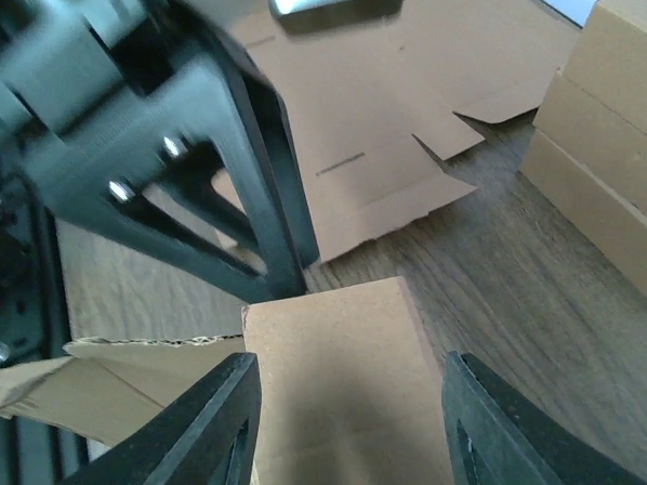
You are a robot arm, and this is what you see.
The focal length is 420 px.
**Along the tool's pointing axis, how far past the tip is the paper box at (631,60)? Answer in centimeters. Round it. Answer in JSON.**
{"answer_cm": 24}

